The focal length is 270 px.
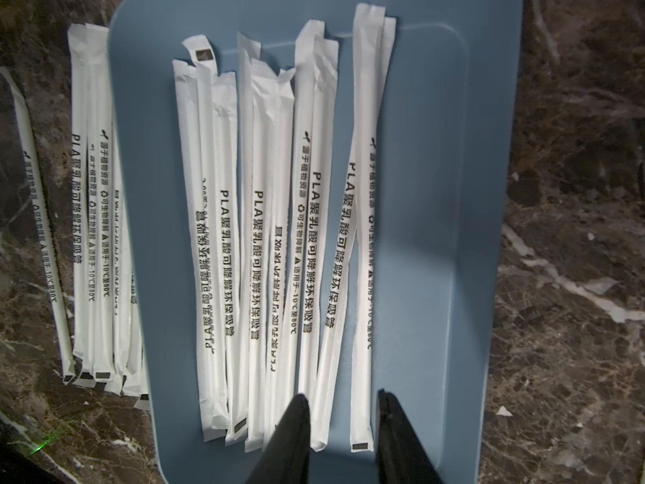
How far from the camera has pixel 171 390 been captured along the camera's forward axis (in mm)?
173

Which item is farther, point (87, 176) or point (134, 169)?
point (87, 176)

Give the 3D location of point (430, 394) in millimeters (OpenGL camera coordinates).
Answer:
(65, -86, -158)

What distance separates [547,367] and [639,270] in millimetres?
64

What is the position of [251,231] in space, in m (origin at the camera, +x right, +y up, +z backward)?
(-0.044, 0.006, -0.172)

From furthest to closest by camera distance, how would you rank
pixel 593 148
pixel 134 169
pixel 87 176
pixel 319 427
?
pixel 87 176
pixel 319 427
pixel 134 169
pixel 593 148

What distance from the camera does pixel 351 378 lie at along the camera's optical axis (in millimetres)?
171

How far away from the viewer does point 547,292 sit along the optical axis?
13.6 cm

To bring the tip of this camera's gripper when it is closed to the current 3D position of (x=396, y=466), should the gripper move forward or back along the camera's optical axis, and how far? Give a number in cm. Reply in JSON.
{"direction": "back", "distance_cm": 3.1}

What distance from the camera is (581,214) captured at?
0.128 metres

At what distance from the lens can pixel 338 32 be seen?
14.4cm

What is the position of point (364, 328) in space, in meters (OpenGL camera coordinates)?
(0.025, -0.048, -0.158)

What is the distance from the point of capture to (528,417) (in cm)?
14.7

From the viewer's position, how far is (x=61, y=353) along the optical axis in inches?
10.04

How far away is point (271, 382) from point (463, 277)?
135 mm

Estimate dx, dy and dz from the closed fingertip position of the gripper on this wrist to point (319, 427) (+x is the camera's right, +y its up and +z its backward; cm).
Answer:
(-0.8, -5.9, -8.0)

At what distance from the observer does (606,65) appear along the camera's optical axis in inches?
4.64

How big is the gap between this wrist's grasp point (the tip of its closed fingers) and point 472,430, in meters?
0.088

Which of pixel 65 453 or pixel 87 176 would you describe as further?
pixel 65 453

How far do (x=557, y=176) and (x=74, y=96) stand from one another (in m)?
0.304

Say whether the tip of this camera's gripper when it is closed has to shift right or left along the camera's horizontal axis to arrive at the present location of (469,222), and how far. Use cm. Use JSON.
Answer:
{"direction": "right", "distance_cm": 6.9}

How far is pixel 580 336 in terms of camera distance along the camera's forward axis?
13.4 cm

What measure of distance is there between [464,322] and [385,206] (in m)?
0.073

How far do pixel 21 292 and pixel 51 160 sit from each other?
121mm

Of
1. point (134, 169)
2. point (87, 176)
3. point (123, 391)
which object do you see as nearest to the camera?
point (134, 169)

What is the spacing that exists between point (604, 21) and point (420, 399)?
0.654ft

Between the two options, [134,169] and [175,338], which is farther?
[175,338]
